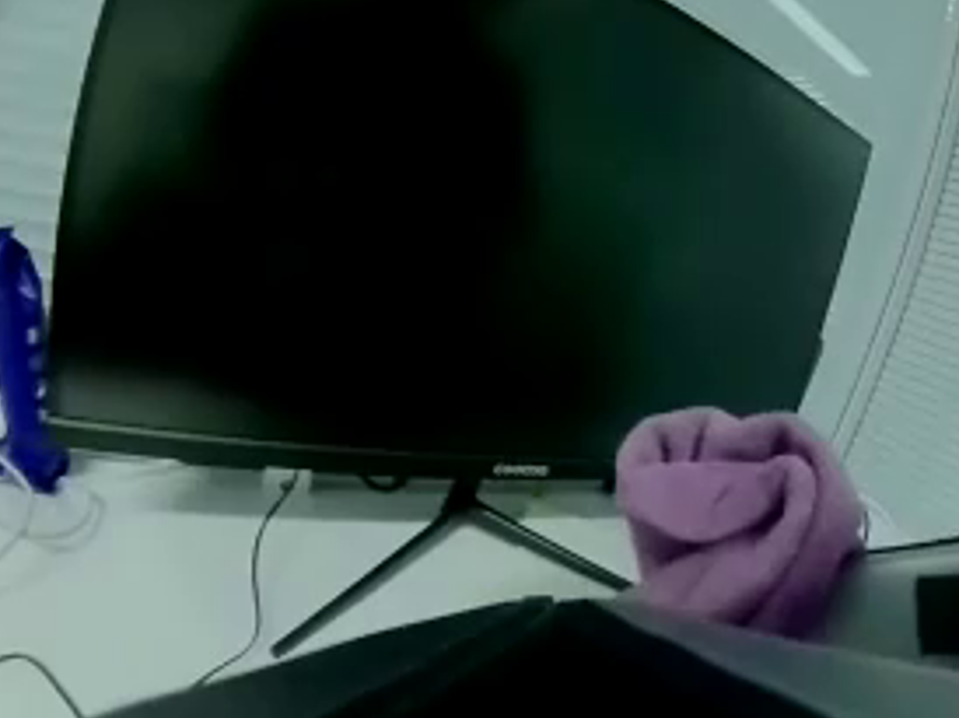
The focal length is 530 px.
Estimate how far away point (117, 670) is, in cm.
22.4
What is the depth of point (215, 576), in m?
0.321
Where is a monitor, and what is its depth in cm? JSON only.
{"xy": [460, 159], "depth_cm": 30.5}
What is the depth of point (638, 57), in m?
0.337
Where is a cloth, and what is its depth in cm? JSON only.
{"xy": [743, 502], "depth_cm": 13.0}
